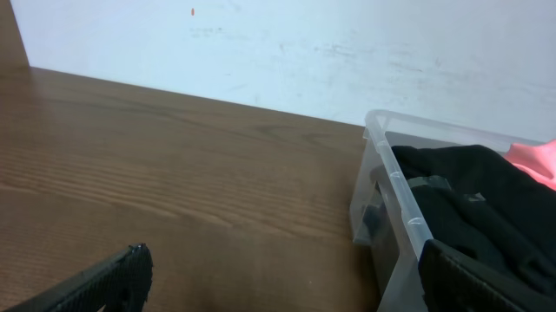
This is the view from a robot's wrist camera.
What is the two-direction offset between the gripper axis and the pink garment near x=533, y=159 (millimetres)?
right: 257 millimetres, then down: 54 millimetres
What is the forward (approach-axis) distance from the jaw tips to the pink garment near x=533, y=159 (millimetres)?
183 millimetres
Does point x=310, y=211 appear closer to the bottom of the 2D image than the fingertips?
no
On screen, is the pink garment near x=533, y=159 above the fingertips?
yes
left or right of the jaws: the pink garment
right
